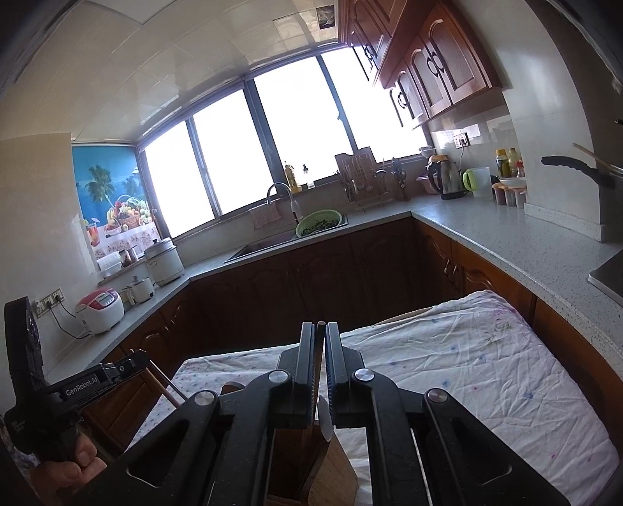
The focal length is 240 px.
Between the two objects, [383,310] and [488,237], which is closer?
[488,237]

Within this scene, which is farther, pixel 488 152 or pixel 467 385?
pixel 488 152

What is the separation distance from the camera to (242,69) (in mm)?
1485

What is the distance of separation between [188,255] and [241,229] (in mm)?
646

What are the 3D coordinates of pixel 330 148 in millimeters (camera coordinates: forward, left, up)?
(1782, -111, 971)

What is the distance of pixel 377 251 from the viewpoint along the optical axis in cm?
125.6

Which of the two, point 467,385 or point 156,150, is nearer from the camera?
point 467,385

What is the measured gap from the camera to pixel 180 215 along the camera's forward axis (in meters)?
2.085

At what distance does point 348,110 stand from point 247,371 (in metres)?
1.971

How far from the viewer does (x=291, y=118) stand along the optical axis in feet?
5.664

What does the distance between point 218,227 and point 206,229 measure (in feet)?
0.439

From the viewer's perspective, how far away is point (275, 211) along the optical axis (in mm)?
1788

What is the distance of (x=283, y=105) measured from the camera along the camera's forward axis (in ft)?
5.538

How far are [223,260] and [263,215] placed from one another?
1.586ft

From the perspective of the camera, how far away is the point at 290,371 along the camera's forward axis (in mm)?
84

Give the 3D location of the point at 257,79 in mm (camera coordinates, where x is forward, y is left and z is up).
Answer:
(1604, 522, 1666)

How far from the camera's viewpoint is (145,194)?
190.7 cm
